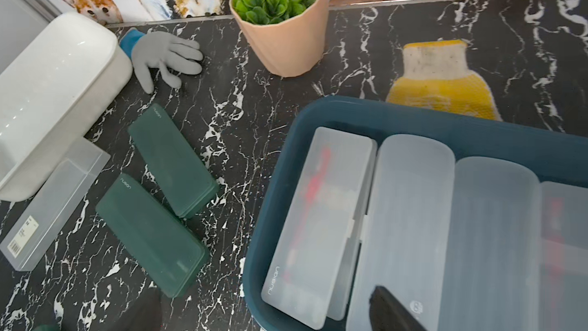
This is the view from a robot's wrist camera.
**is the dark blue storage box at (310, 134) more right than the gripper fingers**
yes

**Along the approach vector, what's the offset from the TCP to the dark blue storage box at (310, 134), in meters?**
0.247 meters.

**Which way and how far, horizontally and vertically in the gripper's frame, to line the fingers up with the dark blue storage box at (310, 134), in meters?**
Right 0.052 meters; down 0.053 meters.

